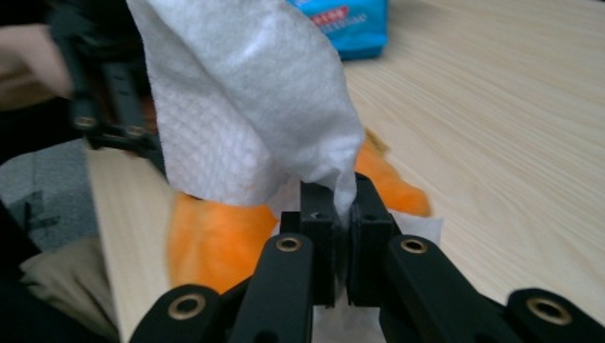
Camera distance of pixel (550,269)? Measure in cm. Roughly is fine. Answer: 18 centimeters.
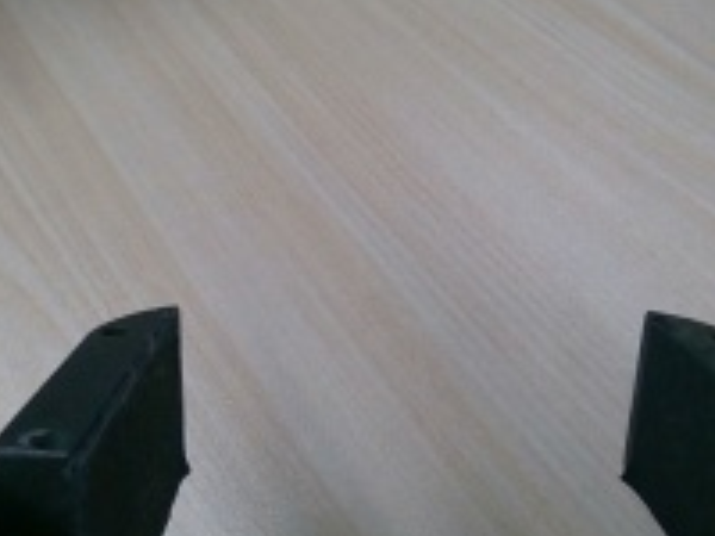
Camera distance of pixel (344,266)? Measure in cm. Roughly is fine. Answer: 16 centimeters.
